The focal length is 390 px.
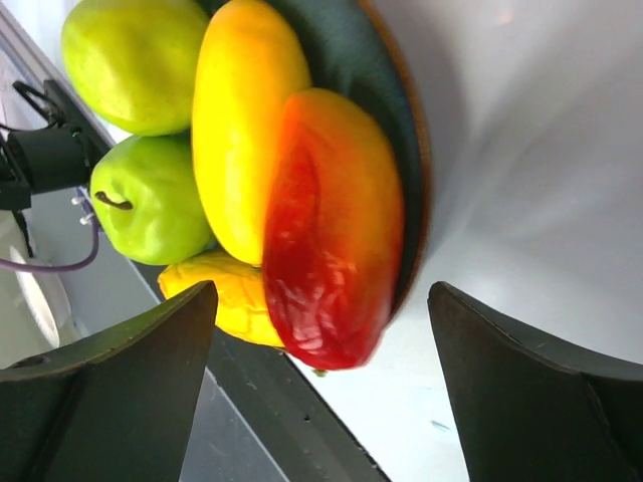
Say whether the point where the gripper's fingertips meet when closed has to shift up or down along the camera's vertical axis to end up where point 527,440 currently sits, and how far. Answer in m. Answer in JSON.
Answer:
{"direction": "down", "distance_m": 0.022}

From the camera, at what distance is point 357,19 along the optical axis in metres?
0.154

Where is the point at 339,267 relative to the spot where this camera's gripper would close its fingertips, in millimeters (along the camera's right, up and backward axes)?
(7, 8, 7)

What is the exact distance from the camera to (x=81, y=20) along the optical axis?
173 millimetres

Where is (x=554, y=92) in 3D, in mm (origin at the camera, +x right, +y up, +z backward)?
(81, 52, -136)

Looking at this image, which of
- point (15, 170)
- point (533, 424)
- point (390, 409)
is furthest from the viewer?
point (15, 170)

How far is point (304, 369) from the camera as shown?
283mm

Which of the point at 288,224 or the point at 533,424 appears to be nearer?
the point at 533,424

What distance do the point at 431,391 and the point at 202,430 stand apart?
339 millimetres

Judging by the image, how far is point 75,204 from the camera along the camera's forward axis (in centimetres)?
52.0

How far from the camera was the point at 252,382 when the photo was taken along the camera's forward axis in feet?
1.104

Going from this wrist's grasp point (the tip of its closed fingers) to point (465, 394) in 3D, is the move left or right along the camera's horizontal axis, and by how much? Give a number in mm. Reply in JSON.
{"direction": "right", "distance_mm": 42}

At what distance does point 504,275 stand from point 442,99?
0.257 ft

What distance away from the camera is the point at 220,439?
425mm

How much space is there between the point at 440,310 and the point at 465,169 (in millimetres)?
64

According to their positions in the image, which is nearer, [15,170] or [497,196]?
[497,196]

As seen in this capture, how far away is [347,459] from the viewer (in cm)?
28.0

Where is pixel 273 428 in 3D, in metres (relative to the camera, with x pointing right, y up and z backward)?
(-0.041, -0.158, -0.336)

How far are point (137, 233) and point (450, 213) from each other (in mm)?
161

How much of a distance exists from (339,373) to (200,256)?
0.116 meters

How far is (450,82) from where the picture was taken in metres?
0.158

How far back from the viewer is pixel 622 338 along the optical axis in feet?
0.476

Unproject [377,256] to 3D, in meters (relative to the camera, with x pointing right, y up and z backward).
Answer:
(0.020, -0.005, -0.144)

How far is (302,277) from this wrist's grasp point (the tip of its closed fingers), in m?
0.007

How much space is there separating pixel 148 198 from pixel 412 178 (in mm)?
134

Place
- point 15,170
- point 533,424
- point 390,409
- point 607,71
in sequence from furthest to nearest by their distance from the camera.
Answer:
point 15,170, point 390,409, point 607,71, point 533,424
